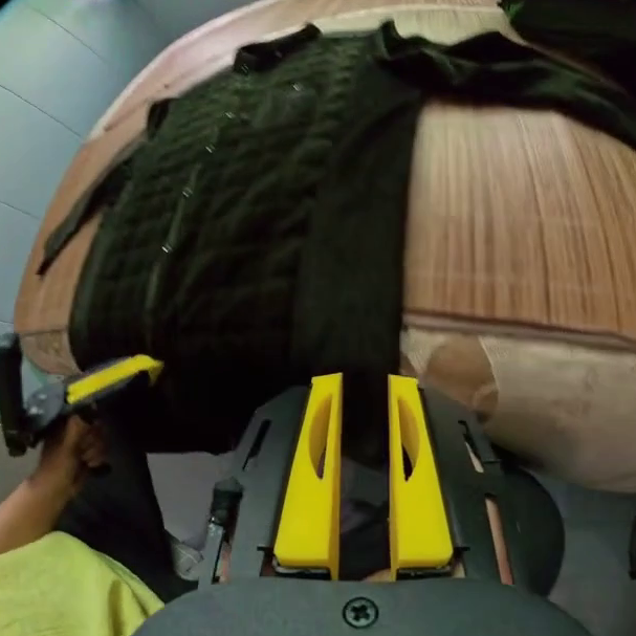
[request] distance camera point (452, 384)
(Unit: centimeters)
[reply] about 20.5 centimeters
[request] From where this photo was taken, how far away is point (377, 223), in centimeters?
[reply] about 25.7 centimeters
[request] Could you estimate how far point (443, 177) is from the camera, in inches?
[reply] about 10.5 inches
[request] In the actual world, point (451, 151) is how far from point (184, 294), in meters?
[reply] about 0.333 meters
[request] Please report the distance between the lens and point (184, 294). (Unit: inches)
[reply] about 13.0 inches
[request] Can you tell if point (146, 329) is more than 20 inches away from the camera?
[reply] no
